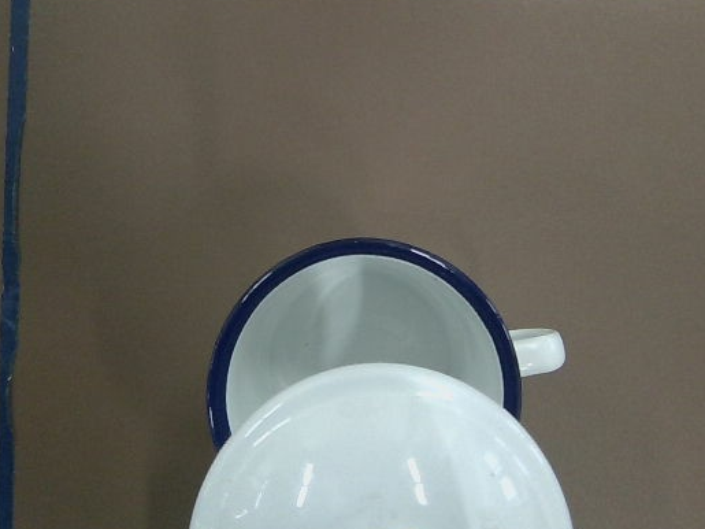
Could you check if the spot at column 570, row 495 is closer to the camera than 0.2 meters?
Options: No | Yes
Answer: No
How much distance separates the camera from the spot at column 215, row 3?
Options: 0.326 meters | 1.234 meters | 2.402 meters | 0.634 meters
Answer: 0.326 meters
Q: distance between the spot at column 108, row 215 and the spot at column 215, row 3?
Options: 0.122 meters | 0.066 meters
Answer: 0.122 meters
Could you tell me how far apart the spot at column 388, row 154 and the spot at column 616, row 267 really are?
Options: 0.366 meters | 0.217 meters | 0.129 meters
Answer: 0.129 meters
